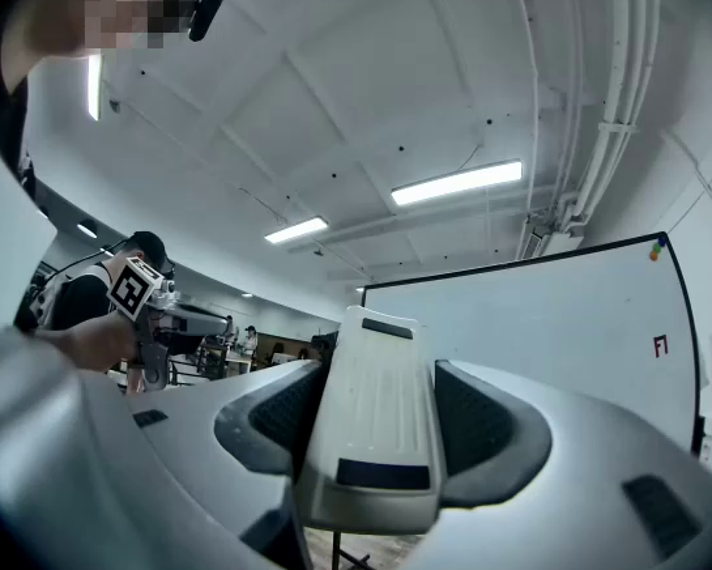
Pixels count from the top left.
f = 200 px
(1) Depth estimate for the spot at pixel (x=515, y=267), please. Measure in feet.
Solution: approximately 1.7 feet
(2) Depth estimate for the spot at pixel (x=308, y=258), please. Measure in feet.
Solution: approximately 17.6 feet
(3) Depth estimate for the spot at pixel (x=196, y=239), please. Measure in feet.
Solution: approximately 11.0 feet
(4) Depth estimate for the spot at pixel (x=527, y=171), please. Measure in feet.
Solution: approximately 5.9 feet
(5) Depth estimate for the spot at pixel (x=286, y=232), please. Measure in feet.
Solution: approximately 9.5 feet
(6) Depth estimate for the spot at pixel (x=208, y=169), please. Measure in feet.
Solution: approximately 9.6 feet
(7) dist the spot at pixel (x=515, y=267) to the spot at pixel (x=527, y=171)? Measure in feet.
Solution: approximately 8.5 feet
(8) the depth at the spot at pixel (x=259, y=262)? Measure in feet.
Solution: approximately 14.5 feet
